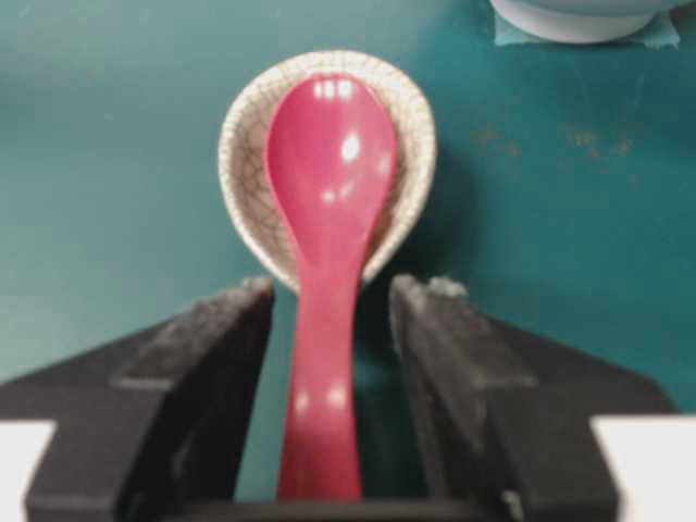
In camera coordinates, the spoon at (326, 216) has a depth of 192 mm.
The point at (385, 81) has a depth from the camera of 210 mm.
The real-world distance between the spoon at (326, 216) and the point at (299, 269) is approximately 19 mm.
In this image, the depth of the point at (127, 215) is roughly 219 mm.
The estimated depth of the point at (612, 220) from the camera is 206 mm.
In camera coordinates, the point at (350, 212) has a depth of 192 mm.
In this image, the depth of the point at (173, 73) is roughly 260 mm.
From where the picture was taken, the point at (184, 236) is about 213 mm away.
